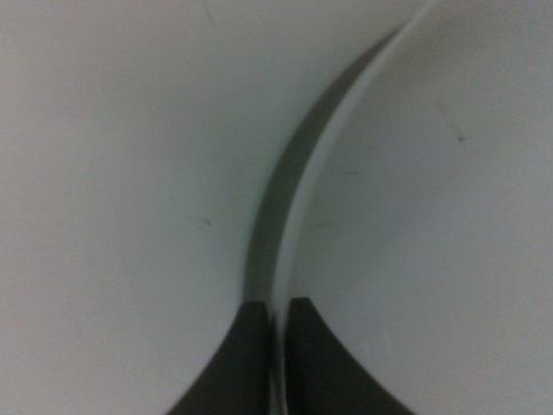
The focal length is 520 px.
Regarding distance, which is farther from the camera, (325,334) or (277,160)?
(277,160)

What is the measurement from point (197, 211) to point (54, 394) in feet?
0.248

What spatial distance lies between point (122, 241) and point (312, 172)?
0.071 meters

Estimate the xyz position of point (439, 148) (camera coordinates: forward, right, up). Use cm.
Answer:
(20.3, 6.3, 2.3)

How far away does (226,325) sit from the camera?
0.598 ft

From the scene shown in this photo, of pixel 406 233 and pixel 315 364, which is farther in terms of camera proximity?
pixel 406 233

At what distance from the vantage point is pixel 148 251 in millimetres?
177

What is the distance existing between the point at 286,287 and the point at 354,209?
38mm

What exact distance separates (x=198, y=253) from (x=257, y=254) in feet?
0.071

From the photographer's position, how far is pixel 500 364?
20.2 cm

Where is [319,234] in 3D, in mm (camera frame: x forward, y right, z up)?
(189, 16, -10)

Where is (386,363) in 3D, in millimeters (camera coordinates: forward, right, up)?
(111, 23, -33)

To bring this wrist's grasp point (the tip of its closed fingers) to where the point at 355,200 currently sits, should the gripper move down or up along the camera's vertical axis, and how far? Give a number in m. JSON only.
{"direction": "up", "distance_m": 0.034}

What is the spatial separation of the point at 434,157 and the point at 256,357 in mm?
129

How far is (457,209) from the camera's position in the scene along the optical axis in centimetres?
20.5

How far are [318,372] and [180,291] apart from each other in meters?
0.091

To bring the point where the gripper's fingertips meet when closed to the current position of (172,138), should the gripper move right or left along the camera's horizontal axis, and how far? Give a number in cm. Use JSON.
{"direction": "left", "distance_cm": 3.7}

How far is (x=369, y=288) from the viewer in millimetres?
196

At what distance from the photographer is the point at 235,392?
90 mm

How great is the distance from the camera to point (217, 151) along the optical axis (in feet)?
0.600

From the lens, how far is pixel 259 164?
18.8cm

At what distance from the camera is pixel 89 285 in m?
0.172

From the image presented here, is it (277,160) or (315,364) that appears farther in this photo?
(277,160)

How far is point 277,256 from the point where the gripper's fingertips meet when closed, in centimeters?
6.9

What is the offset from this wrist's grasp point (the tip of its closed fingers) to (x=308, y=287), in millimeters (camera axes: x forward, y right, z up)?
(69, 10, 2)
